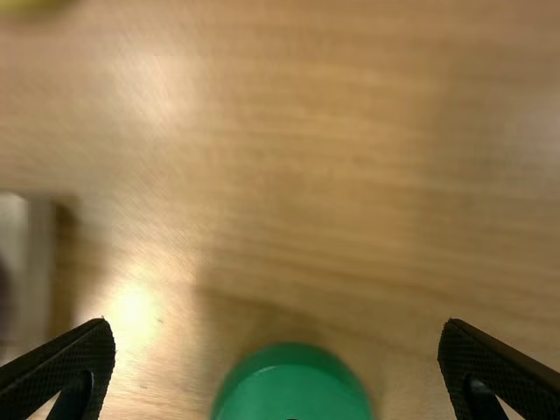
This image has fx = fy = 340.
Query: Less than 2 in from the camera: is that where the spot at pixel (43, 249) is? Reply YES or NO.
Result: NO.
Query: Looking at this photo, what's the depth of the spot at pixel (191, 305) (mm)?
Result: About 135 mm.
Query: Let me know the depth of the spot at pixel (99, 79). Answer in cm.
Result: About 13.7 cm.
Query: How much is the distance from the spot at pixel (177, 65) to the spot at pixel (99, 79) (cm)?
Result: About 3.2 cm.
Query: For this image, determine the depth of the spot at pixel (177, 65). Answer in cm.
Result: About 13.7 cm.
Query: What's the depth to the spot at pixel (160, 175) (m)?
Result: About 0.136 m.
